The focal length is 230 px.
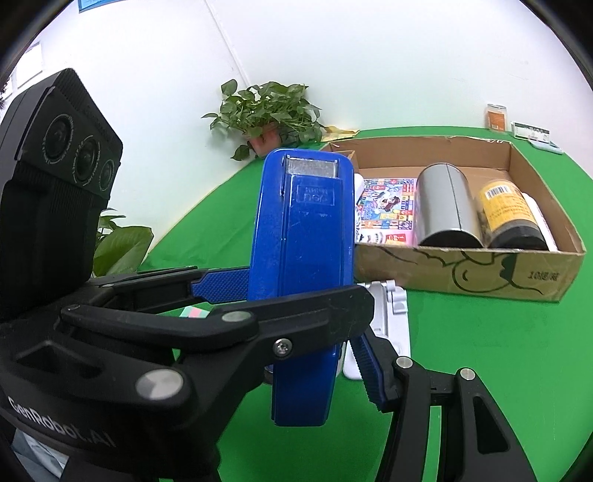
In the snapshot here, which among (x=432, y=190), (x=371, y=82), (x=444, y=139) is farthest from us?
(x=371, y=82)

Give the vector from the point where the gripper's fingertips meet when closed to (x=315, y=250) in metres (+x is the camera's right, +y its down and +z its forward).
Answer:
(0.008, -0.039, -0.020)

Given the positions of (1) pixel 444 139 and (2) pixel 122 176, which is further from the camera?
(2) pixel 122 176

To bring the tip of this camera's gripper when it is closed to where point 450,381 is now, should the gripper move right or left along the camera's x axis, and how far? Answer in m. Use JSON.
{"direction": "right", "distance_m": 0.059}

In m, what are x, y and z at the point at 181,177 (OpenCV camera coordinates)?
(-0.441, -0.305, 0.755)

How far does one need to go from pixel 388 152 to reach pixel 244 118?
0.59m

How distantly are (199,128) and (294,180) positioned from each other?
35.68 inches

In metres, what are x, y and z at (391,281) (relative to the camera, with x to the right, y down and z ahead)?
(0.106, 0.028, 0.240)

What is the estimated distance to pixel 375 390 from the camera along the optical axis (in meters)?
0.07

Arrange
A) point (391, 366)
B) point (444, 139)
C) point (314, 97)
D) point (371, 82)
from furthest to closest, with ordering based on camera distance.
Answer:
point (314, 97), point (371, 82), point (444, 139), point (391, 366)

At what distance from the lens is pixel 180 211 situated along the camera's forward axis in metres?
0.78

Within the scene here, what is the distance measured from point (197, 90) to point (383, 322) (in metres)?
1.04

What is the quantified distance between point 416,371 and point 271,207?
0.10 m

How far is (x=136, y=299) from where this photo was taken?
0.285 ft

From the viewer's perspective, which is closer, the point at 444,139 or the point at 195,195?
the point at 444,139

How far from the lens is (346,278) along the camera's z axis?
111mm

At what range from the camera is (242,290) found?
0.375 ft

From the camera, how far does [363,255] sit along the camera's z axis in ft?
0.79

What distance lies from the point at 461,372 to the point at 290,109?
978 millimetres

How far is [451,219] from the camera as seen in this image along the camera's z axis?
187mm

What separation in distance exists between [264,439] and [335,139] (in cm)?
94.9

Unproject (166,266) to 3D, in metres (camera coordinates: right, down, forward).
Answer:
(-0.340, 0.024, 0.527)

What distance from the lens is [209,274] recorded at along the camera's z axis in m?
0.11

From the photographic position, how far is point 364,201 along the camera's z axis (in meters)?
0.34

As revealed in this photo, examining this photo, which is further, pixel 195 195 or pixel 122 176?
pixel 195 195

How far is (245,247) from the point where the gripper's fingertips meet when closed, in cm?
33.9

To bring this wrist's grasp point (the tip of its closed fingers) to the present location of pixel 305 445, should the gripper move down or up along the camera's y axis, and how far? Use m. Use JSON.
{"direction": "down", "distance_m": 0.143}
